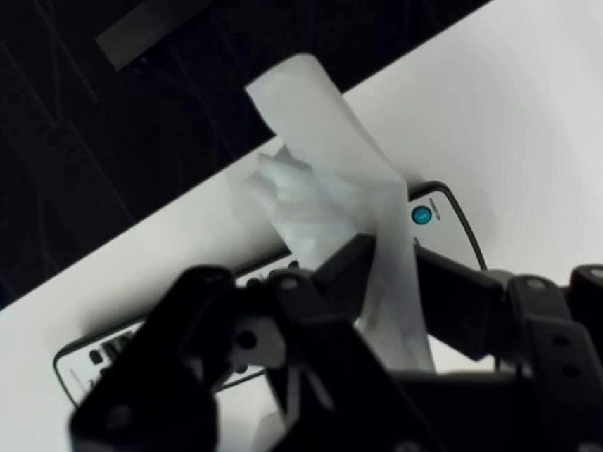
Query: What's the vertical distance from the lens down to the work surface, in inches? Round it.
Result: 9 inches
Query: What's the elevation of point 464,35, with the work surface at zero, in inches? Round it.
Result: 0 inches
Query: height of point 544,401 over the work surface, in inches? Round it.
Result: 6 inches
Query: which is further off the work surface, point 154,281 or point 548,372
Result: Point 548,372
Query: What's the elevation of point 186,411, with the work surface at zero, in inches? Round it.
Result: 6 inches
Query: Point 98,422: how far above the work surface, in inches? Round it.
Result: 6 inches
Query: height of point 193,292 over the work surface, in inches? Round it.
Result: 5 inches
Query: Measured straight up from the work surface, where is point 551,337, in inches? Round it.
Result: 5 inches
